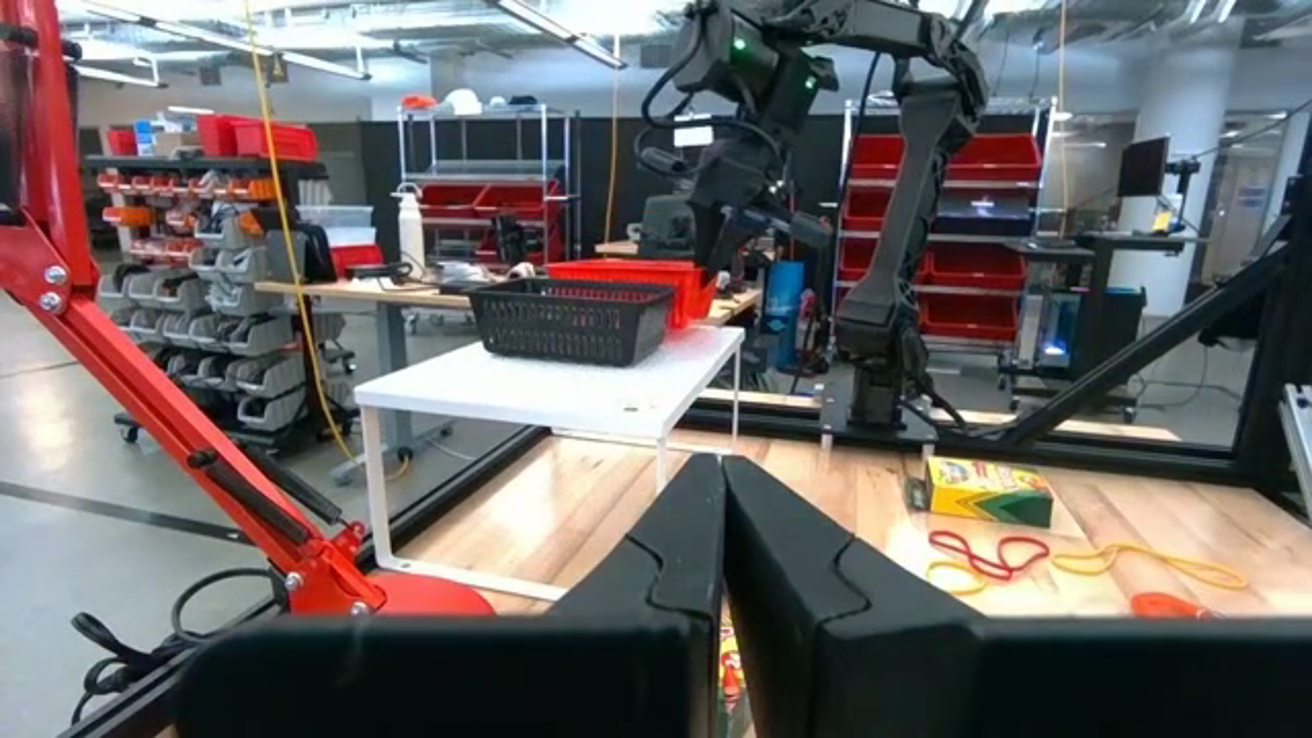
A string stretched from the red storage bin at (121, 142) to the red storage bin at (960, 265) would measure 410 cm.
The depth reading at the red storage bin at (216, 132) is 249 cm.
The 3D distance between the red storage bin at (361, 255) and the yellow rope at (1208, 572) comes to 266 cm.
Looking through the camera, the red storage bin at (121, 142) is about 277 cm away.
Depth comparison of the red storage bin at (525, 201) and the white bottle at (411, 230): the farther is the red storage bin.
